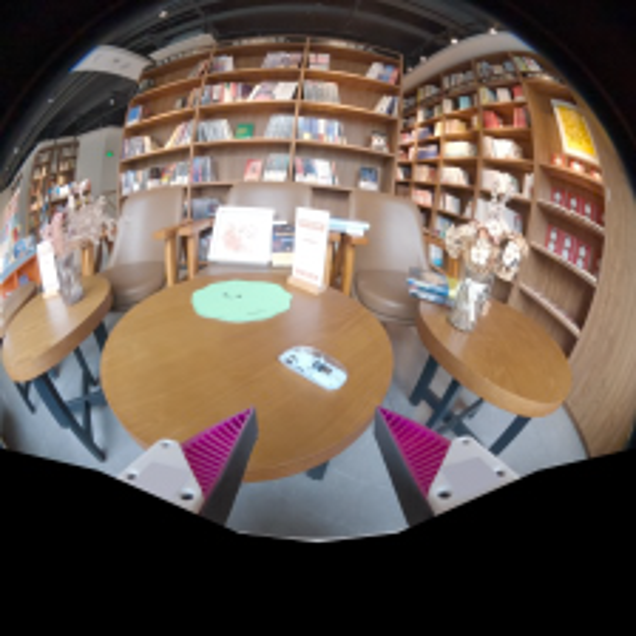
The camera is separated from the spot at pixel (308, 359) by 40.6 cm.
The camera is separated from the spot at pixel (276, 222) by 115.7 cm.
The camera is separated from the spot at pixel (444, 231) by 279.7 cm.
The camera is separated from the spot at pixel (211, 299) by 56.9 cm.
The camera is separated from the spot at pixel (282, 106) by 152.4 cm.
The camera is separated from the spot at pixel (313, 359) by 40.7 cm.
